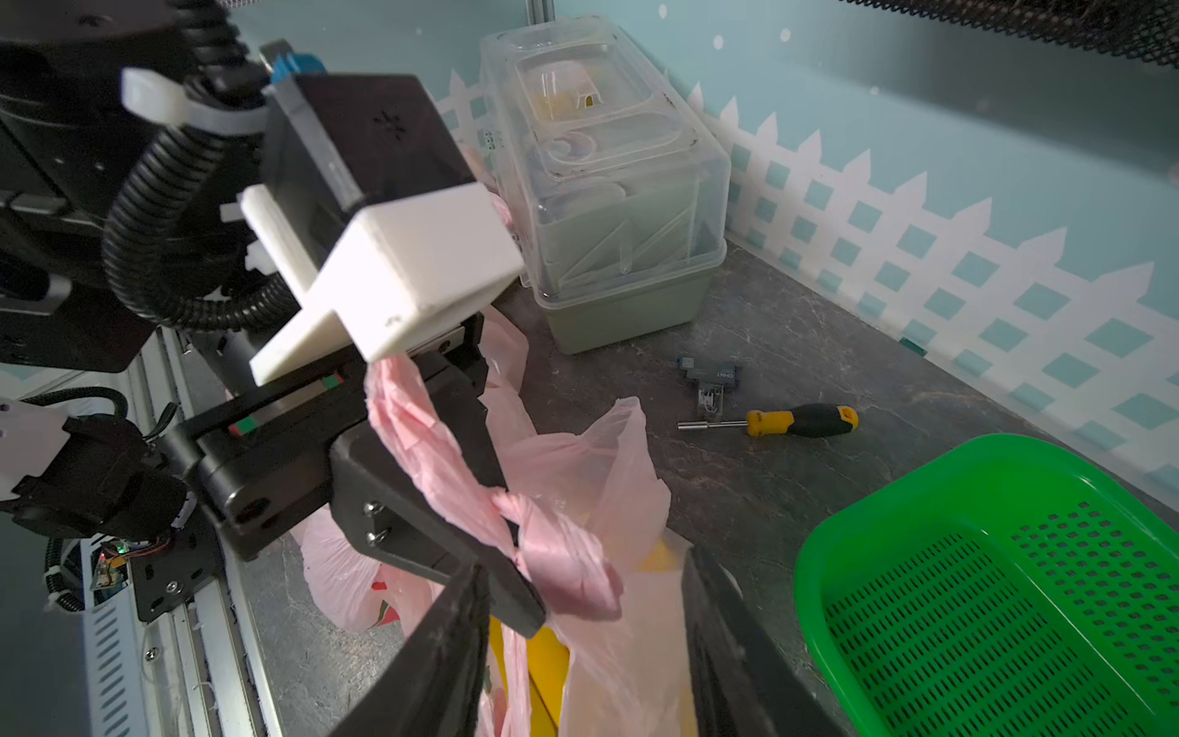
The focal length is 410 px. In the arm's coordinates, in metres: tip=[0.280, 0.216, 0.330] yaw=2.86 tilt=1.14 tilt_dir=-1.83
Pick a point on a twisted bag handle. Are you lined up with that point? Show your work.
Twisted bag handle: pixel (440, 440)
Spot straight below the gripper: (599, 679)
Gap right in the picture: about -0.039 m
Gap up in the picture: about 0.034 m
Picture right, in the arm's axes = (cos(yaw), sin(yaw)) = (cos(2.86), sin(2.86)) = (-0.961, 0.278)
Picture up, in the arm's axes = (-sin(yaw), cos(yaw)) = (-0.278, -0.961)
Move = gap right * picture right + gap up * picture up = -0.039 * (-0.961, 0.278) + 0.034 * (-0.278, -0.961) = (0.028, -0.044) m
Target = tip + move = (0.280, 0.216) + (0.028, -0.044) = (0.308, 0.172) m
Distance to move = sqrt(0.028^2 + (-0.044)^2) = 0.052 m
Lined up (within 0.02 m)? 0.052 >= 0.02, so no
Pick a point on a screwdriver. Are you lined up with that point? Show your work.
Screwdriver: pixel (797, 420)
Spot straight below the gripper: (599, 679)
Gap right in the picture: about 0.213 m
Gap up in the picture: about 0.207 m
Picture right, in the arm's axes = (cos(yaw), sin(yaw)) = (cos(2.86), sin(2.86)) = (-0.961, 0.278)
Picture up, in the arm's axes = (-sin(yaw), cos(yaw)) = (-0.278, -0.961)
Move = gap right * picture right + gap up * picture up = 0.213 * (-0.961, 0.278) + 0.207 * (-0.278, -0.961) = (-0.262, -0.140) m
Target = tip + move = (0.280, 0.216) + (-0.262, -0.140) = (0.018, 0.076) m
Distance to move = sqrt((-0.262)^2 + (-0.140)^2) = 0.297 m
Lined up (within 0.02 m)? 0.297 >= 0.02, so no
